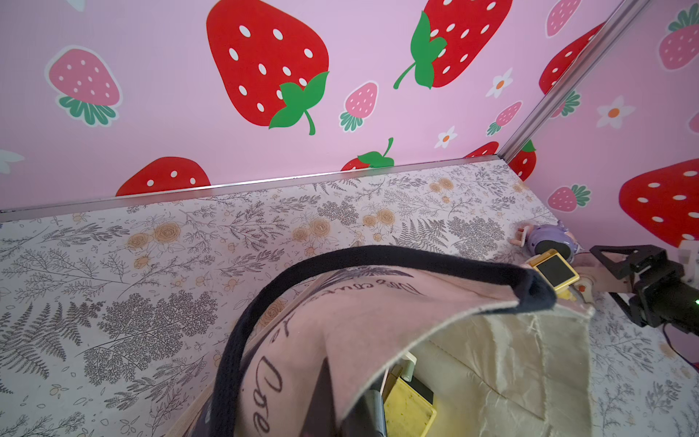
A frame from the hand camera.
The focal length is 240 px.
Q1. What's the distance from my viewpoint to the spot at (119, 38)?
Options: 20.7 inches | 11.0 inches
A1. 11.0 inches

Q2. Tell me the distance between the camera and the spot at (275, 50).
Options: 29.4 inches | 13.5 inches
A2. 13.5 inches

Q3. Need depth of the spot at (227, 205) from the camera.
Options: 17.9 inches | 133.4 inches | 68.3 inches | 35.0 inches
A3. 17.9 inches

